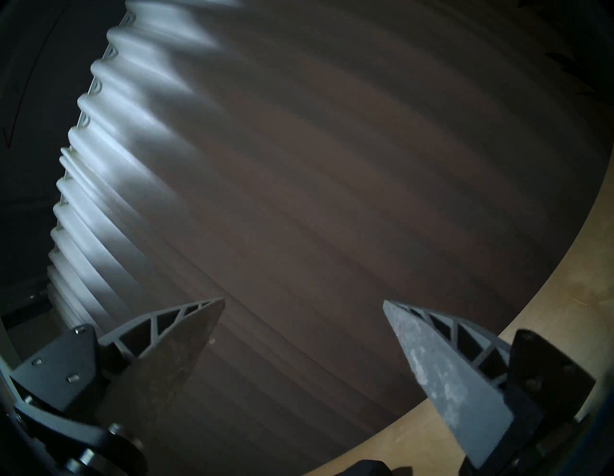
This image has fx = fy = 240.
The distance from the camera to the surface at <133, 59> is 101 centimeters.
The distance from the camera to the surface at <485, 339> is 6 centimeters.
The distance from the camera to the surface at <262, 329> is 104 centimeters.
The distance from the camera to the surface at <220, 343> is 111 centimeters.
The distance from the camera to the surface at <160, 286> is 115 centimeters.
The distance from the camera to the surface at <492, 204> is 70 centimeters.
The camera depth at the surface at <132, 108> is 105 centimeters.
The surface at <492, 204> and the surface at <132, 108> sit about 165 centimeters from each other.
